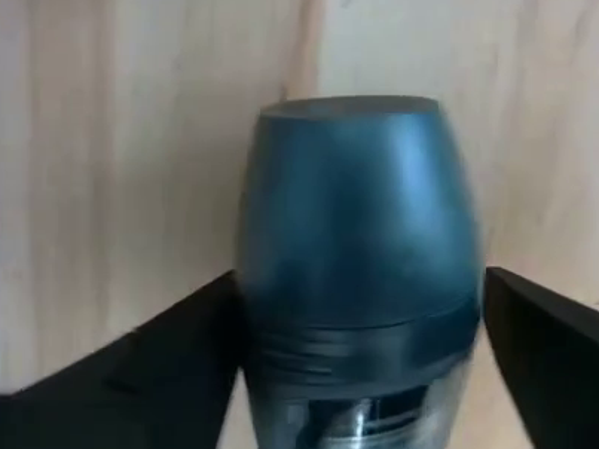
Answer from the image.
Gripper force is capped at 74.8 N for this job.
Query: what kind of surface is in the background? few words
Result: light wood surface
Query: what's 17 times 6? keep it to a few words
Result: 102
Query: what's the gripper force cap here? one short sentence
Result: The gripper force is capped at 74.8 N.
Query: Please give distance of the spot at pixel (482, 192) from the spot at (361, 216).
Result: 1.7 inches
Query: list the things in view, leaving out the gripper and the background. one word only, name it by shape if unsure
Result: Barrel
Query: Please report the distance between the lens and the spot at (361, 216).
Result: It's 3.3 inches away.
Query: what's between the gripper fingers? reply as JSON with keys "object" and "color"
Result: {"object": "barrel-shaped item", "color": "dark blue"}
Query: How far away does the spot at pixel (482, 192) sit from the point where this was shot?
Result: The depth is 4.4 inches.
